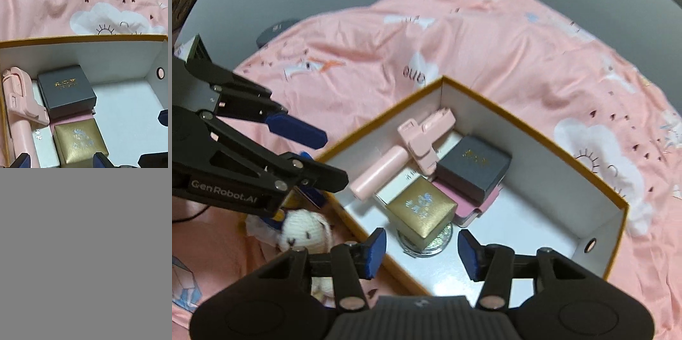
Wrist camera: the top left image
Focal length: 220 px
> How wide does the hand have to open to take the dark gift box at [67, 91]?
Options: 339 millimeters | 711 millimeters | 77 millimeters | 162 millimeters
77 millimeters
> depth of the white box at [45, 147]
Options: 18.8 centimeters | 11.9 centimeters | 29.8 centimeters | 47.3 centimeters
29.8 centimeters
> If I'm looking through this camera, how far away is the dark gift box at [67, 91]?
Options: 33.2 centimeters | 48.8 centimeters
33.2 centimeters
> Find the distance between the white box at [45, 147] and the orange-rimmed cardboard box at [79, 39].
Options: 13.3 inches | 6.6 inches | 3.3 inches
6.6 inches
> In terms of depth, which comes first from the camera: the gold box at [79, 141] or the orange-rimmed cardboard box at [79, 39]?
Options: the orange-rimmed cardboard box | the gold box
the gold box
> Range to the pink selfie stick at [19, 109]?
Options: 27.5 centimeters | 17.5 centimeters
27.5 centimeters
